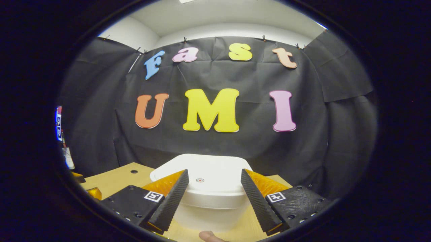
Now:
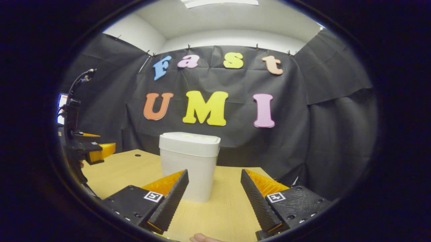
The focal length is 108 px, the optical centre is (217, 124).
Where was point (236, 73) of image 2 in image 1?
[245, 66]
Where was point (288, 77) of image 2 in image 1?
[303, 72]
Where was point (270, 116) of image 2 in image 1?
[290, 117]
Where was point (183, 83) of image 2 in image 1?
[180, 81]
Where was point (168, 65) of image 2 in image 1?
[161, 61]
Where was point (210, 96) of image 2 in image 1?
[217, 95]
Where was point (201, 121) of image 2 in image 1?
[207, 127]
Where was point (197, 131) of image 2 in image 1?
[203, 140]
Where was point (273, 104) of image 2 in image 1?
[292, 103]
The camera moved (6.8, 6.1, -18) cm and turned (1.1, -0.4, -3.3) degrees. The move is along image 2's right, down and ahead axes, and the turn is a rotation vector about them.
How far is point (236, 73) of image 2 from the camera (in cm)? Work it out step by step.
In image 1: (245, 66)
Lens distortion: too large to triangulate
Depth by eye ≈ 85.1 cm
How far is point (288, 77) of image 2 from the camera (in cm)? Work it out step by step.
In image 1: (303, 72)
Lens distortion: too large to triangulate
Depth by eye ≈ 73.4 cm
